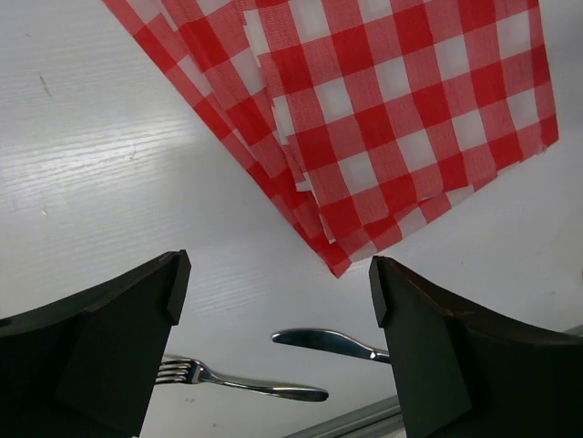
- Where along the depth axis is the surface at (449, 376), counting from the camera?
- 8.0 cm, roughly.
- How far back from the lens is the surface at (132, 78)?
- Maybe 26.3 cm.
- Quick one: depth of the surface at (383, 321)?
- Looks like 13.6 cm.
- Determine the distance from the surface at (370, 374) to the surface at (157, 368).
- Somewhere around 31.5 cm.
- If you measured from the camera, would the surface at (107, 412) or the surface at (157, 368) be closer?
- It looks like the surface at (107, 412) is nearer.
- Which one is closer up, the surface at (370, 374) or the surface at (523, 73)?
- The surface at (523, 73), I think.
